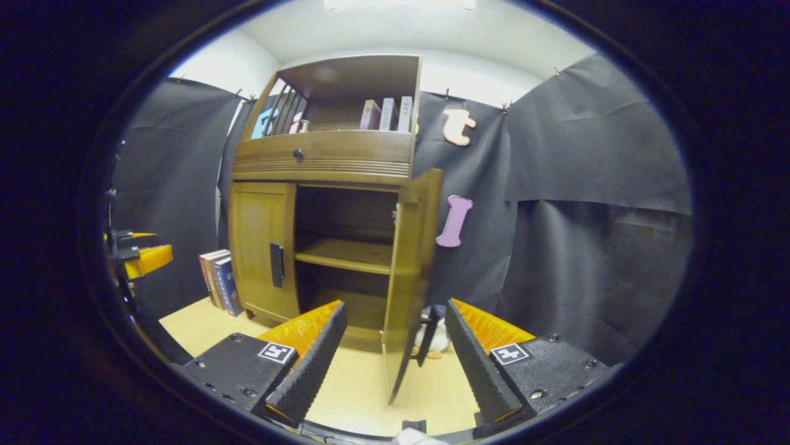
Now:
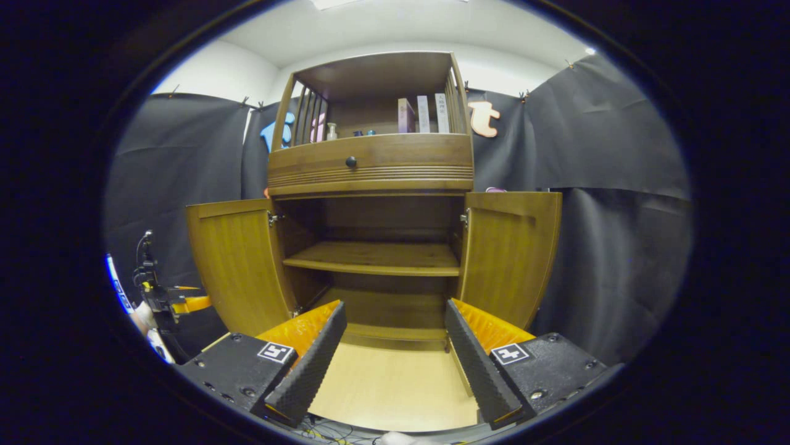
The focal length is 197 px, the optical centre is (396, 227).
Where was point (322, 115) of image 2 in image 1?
[300, 112]
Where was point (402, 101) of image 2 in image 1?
[369, 102]
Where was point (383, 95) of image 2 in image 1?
[358, 96]
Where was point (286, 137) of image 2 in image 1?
[268, 130]
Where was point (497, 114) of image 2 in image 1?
[472, 123]
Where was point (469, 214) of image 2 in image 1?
[398, 210]
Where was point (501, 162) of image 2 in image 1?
[469, 171]
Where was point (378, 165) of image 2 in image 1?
[321, 158]
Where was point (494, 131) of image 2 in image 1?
[466, 139]
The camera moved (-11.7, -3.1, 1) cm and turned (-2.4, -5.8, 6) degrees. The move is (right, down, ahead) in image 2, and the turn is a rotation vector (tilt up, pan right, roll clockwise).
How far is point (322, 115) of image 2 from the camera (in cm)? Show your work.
In image 1: (300, 112)
Lens distortion: too large to triangulate
Estimated depth ≈ 76.0 cm
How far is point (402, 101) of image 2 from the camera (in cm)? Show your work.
In image 1: (369, 102)
Lens distortion: too large to triangulate
Estimated depth ≈ 60.0 cm
